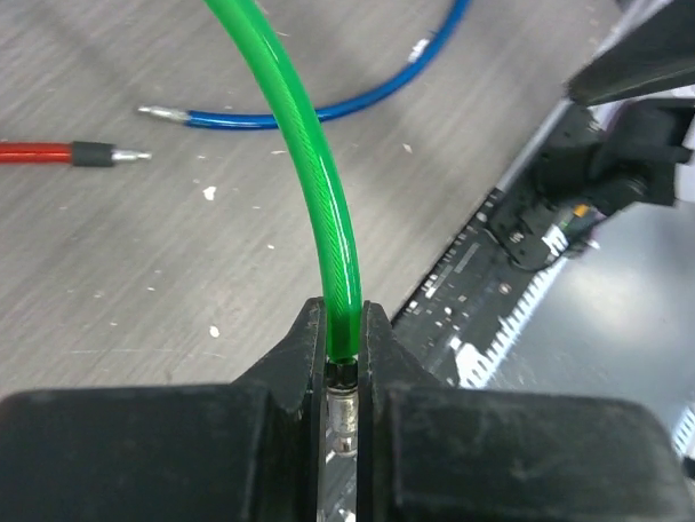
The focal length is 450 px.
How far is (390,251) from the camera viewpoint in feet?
1.359

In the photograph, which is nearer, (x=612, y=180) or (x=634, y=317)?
(x=612, y=180)

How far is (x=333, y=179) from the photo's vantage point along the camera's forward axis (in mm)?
128

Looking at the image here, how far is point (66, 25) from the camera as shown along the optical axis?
0.296 m

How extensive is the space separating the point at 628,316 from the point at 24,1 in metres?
0.678

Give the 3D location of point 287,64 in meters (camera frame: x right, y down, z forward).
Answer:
(-0.017, -0.055, 0.125)

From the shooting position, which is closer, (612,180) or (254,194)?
(254,194)

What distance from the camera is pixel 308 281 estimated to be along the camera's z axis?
0.381 meters

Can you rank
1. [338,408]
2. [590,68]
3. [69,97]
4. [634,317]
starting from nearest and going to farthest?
1. [338,408]
2. [590,68]
3. [69,97]
4. [634,317]

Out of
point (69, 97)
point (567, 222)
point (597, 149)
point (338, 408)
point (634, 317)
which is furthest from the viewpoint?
point (634, 317)

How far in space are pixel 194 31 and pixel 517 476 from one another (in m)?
0.375

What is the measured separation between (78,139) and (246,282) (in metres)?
0.154

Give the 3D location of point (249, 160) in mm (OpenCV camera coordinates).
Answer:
(-77, -79, 354)

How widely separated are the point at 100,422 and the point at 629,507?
3.8cm

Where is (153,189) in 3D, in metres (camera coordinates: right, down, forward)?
(-0.141, -0.052, 0.325)

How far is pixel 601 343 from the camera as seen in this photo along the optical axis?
0.549 metres

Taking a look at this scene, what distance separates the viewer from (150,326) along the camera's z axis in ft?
1.076

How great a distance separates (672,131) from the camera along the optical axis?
35.7 cm

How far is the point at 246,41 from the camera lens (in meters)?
0.123

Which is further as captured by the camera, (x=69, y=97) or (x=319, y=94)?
(x=319, y=94)

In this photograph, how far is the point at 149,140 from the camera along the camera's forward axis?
322mm

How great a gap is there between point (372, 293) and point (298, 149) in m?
0.291

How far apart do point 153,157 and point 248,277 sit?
0.372ft
